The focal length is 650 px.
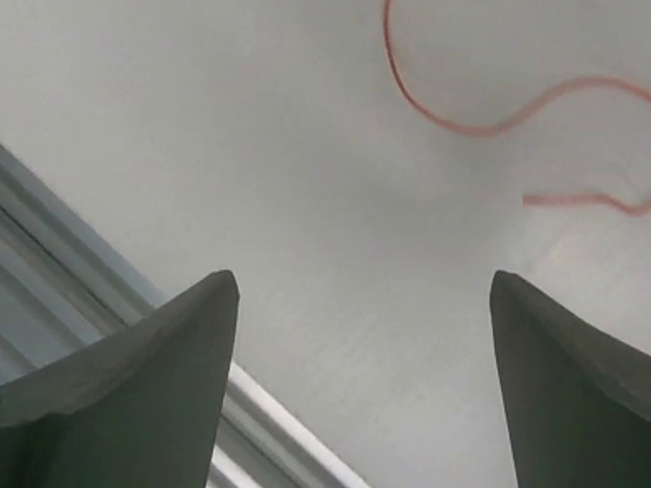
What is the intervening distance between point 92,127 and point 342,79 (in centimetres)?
12.7

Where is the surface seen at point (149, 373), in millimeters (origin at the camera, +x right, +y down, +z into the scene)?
(-25, 18, 94)

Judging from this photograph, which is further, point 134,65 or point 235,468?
point 235,468

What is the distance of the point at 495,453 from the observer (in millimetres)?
318

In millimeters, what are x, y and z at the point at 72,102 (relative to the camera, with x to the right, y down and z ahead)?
(-124, -71, 326)

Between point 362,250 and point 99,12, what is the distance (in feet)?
0.56

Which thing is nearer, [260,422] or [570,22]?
[570,22]

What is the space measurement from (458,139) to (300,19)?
0.301ft

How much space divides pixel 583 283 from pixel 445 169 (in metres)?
0.08

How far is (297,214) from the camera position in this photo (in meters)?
0.31

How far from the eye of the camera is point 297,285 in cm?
32.0

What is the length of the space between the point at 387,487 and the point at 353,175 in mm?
159

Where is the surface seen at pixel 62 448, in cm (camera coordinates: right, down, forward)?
(-2.7, 2.1, 6.9)

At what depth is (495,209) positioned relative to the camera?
0.966 feet

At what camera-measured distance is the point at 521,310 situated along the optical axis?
123 mm

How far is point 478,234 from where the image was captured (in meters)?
0.30

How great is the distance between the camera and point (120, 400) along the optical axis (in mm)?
84

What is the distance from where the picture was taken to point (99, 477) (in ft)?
0.26

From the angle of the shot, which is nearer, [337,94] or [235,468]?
[337,94]

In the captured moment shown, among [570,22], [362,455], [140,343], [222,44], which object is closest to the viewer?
[140,343]

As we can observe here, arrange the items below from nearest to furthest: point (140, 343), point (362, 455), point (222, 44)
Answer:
point (140, 343) < point (222, 44) < point (362, 455)

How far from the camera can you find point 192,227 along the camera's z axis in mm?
325

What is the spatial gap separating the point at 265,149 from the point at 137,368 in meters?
0.23
